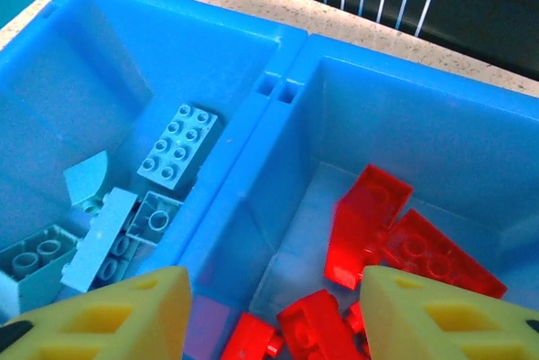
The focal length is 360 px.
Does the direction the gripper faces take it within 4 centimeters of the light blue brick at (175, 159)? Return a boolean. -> false
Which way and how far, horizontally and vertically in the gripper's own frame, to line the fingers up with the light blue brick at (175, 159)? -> left by 6.9 centimeters and down by 4.6 centimeters
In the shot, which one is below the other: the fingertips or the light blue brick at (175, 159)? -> the fingertips
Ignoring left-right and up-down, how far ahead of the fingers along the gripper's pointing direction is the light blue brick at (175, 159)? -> 15.6 centimeters
